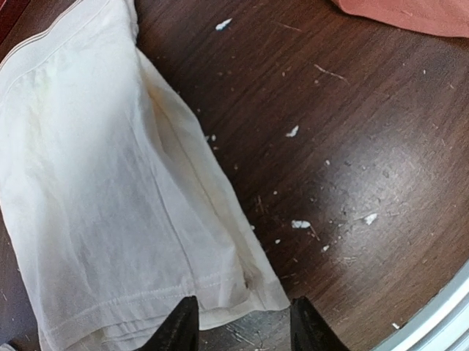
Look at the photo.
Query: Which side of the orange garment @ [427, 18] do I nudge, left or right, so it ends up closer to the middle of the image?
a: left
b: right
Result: b: right
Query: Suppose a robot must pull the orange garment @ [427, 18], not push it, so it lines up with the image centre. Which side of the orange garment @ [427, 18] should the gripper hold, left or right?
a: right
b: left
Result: b: left
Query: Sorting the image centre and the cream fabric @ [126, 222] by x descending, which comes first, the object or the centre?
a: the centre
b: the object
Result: a: the centre
